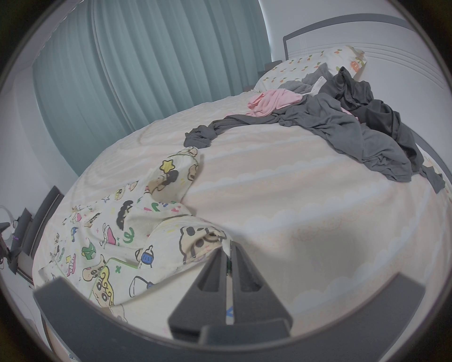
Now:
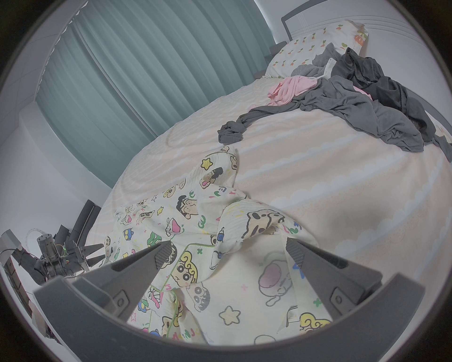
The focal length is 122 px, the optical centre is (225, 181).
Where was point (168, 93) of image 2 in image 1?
[155, 89]
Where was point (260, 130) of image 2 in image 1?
[231, 139]
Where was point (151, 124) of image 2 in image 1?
[132, 117]
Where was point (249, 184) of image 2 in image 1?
[199, 199]
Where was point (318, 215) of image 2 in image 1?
[277, 253]
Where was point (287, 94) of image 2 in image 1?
[268, 105]
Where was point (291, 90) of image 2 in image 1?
[273, 103]
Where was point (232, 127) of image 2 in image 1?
[202, 131]
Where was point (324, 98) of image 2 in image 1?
[306, 115]
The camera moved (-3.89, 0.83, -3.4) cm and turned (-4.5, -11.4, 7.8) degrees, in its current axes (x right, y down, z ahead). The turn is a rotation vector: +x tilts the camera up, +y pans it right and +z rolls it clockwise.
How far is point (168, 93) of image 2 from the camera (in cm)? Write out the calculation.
Same point in image 1: (155, 89)
Lens distortion: too large to triangulate
Depth by eye: about 104.6 cm
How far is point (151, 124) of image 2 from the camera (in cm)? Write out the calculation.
Same point in image 1: (132, 117)
Lens distortion: too large to triangulate
Depth by eye: about 124.7 cm
